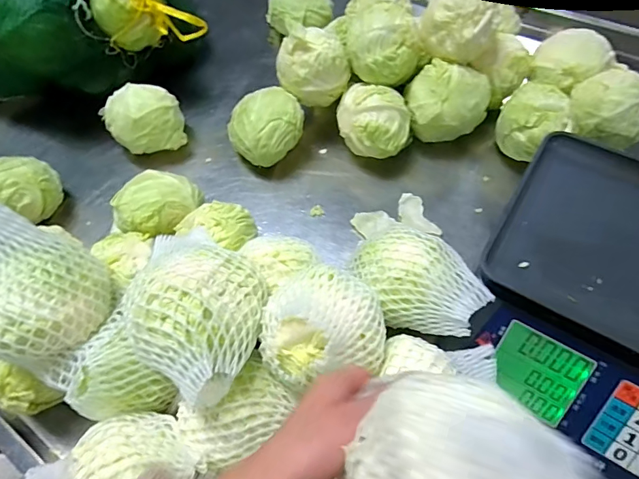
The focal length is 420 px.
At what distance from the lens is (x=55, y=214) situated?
2.223 feet

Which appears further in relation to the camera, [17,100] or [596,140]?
[17,100]

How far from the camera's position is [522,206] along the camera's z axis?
1.590ft

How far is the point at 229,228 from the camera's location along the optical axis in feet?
1.789

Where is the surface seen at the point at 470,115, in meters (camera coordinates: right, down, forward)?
(0.226, -0.186, 0.634)

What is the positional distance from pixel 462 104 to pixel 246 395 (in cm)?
49.8

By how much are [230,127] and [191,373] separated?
43.1 cm

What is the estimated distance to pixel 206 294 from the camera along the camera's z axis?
0.389 m

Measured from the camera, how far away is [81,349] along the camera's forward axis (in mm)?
424

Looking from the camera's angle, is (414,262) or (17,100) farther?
(17,100)

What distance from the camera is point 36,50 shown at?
2.174 feet

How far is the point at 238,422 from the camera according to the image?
0.396 m

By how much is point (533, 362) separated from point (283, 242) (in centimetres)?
30.8

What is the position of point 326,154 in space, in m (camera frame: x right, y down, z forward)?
(0.012, -0.143, 0.714)

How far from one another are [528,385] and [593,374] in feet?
0.205

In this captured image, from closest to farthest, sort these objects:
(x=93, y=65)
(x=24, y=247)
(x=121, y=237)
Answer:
(x=24, y=247), (x=121, y=237), (x=93, y=65)

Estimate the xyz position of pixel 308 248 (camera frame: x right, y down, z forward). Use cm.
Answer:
(-1.3, 1.1, 51.5)

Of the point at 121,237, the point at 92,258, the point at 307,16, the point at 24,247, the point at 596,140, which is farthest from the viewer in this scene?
the point at 307,16

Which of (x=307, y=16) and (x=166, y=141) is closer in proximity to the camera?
(x=166, y=141)

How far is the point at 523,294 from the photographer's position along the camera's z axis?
0.444 m

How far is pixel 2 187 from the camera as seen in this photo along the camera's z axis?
58.4 cm

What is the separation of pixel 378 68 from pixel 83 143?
0.534m

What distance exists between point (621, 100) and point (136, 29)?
733 millimetres
